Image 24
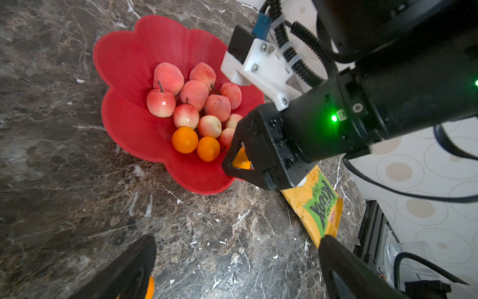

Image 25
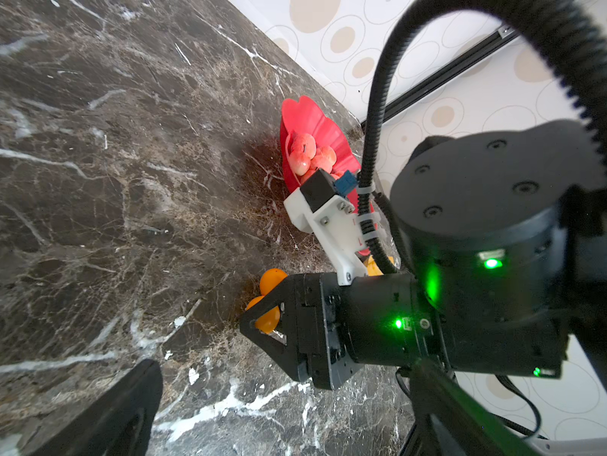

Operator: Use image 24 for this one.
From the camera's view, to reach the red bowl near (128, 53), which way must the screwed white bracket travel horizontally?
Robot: Left.
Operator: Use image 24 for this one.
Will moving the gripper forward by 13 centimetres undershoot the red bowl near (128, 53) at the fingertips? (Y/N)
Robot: Y.
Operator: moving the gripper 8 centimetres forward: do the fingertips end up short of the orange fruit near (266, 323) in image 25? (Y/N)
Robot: Y.
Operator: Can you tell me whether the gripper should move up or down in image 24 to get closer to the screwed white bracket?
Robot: Up.
